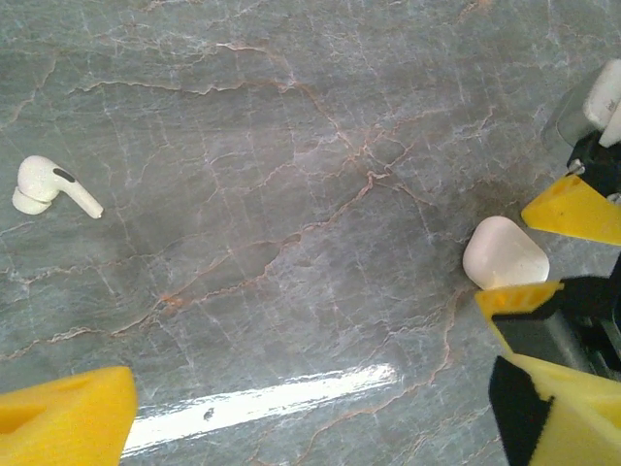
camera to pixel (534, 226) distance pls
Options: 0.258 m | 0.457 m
0.258 m

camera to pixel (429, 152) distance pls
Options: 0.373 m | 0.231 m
0.231 m

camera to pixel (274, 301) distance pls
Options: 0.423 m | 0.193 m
0.193 m

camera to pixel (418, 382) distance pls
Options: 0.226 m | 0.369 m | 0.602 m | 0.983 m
0.226 m

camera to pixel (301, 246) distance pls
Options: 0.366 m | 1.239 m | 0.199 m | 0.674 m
0.199 m

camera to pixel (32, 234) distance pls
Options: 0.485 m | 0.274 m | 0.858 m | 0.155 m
0.155 m

